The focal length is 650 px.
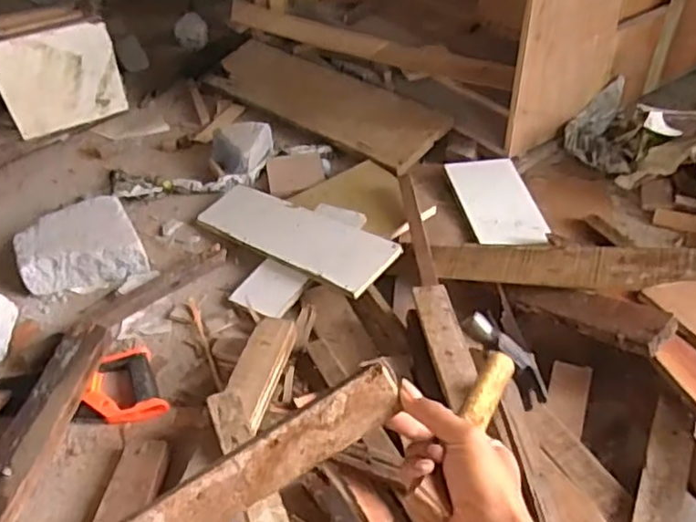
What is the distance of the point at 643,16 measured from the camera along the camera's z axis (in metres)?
1.354

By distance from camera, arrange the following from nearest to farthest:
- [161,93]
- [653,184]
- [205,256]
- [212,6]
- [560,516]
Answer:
1. [560,516]
2. [205,256]
3. [653,184]
4. [161,93]
5. [212,6]

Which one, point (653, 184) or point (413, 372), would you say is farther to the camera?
point (653, 184)

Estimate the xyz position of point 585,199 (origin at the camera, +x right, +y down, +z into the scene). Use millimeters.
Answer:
(450, -117, 1258)

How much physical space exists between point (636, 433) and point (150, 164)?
108.0 cm

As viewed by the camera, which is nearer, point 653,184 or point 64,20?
point 653,184

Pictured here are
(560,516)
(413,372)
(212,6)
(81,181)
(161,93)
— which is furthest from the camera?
(212,6)

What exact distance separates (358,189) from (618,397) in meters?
0.569

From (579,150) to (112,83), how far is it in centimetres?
103.6

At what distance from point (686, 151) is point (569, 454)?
0.680 metres

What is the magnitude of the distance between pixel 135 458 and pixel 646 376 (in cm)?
68.6

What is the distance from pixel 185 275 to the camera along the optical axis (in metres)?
1.117

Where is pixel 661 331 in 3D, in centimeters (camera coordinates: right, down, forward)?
(39.8, 9.0, 84.6)

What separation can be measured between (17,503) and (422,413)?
0.606 metres

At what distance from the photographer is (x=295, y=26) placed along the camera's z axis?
1757mm

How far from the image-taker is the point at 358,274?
1078 millimetres

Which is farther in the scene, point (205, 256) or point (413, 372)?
point (205, 256)

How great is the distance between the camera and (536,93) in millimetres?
1246

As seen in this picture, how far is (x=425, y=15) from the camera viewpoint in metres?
1.807

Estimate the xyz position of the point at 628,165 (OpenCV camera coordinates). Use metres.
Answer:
(0.535, -0.182, 1.270)

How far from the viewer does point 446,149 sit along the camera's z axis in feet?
4.428

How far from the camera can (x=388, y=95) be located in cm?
153.6

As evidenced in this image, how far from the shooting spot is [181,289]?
1.100 meters
